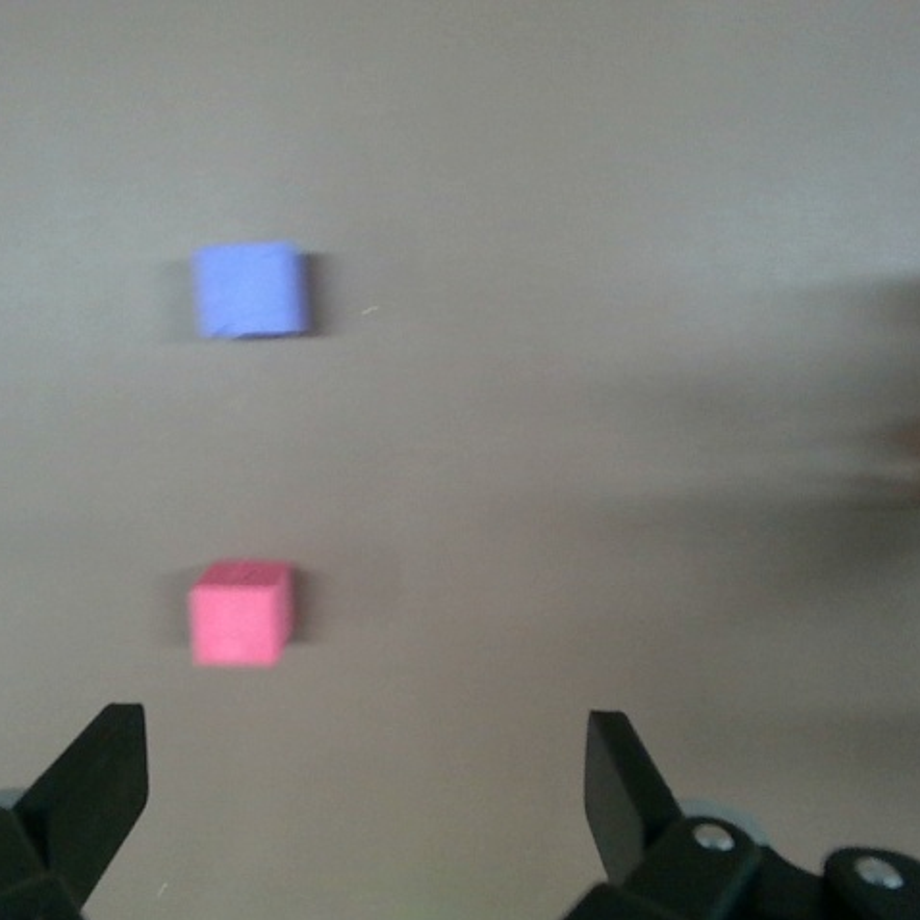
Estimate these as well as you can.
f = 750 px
Question: How far is the purple-blue cube located at (247, 283) laterally from where the fingertips are?
Answer: About 4.0 in left, I think.

Question: would 7.6 in of forward travel leave the gripper short of the red-pink cube located at (239, 597)
Answer: yep

Question: how far is the purple-blue cube located at (247, 283) in front of gripper along the direction its pointing
Answer: Estimated 13.6 in.

Question: State the lateral offset of the red-pink cube located at (239, 597) with respect to the gripper tips.
Answer: 4.6 in left or so.

